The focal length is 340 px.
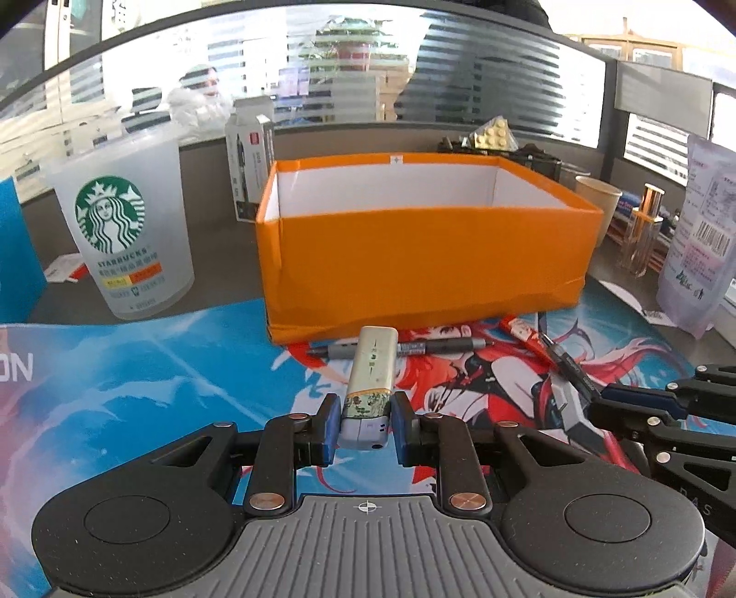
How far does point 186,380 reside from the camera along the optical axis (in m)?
0.23

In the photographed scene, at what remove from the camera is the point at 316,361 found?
24.9 cm

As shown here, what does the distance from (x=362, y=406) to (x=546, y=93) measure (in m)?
0.64

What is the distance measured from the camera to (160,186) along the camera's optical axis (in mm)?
249

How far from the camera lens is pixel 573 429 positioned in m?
0.19

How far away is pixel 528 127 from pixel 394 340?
0.55 m

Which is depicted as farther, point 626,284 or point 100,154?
point 626,284

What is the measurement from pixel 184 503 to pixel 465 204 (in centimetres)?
44.1

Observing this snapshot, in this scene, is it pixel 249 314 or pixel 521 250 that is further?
pixel 249 314

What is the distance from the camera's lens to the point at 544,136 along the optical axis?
1.684 ft

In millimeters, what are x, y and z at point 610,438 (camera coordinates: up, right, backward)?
(-83, 165, -183)

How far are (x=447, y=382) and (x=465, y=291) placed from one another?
7.2 cm

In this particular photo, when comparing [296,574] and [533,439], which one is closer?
[296,574]

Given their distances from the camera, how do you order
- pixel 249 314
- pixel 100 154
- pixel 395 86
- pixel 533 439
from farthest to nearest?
pixel 395 86 → pixel 249 314 → pixel 100 154 → pixel 533 439

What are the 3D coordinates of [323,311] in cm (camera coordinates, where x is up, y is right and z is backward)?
(0.5, -3.3, -24.6)

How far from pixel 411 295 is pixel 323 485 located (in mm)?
146

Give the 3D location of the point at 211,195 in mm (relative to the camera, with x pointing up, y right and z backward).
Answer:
(187, -241, -463)

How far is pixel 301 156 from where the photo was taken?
1.526 feet

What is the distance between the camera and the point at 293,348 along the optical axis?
260 mm

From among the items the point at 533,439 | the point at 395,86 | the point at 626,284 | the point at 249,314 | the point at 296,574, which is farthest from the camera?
the point at 395,86

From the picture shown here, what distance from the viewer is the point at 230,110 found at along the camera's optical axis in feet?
1.33

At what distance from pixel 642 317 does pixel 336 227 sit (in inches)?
13.11

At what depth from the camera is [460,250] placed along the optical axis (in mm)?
234
